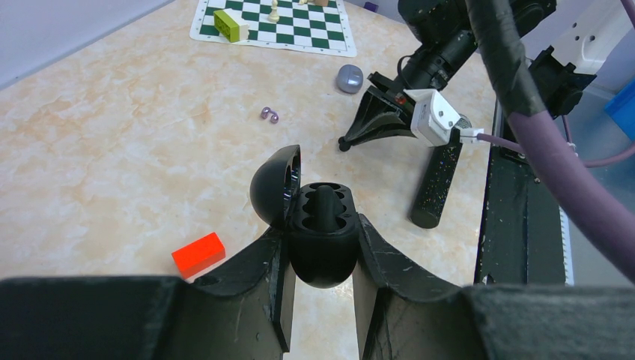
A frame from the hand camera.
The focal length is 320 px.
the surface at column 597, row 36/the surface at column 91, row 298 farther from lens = The surface at column 597, row 36.
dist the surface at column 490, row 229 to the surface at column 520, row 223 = 5.4 centimeters.
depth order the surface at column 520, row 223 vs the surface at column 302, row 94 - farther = The surface at column 302, row 94.
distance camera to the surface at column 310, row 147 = 50.0 centimeters.
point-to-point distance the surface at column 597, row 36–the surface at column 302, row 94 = 44.5 centimeters.
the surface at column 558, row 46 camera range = 49.5 centimeters.
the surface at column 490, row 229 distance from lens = 46.6 centimeters.
